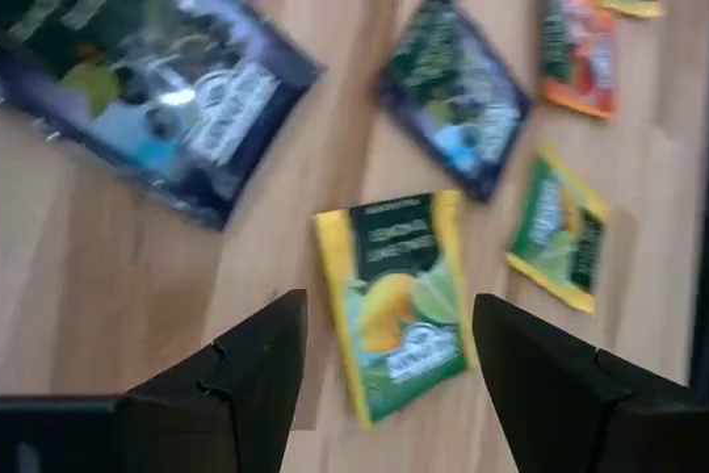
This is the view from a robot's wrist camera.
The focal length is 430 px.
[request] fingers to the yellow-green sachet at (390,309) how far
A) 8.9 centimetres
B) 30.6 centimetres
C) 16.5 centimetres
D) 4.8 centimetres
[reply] D) 4.8 centimetres
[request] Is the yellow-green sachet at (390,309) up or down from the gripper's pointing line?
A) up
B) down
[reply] B) down
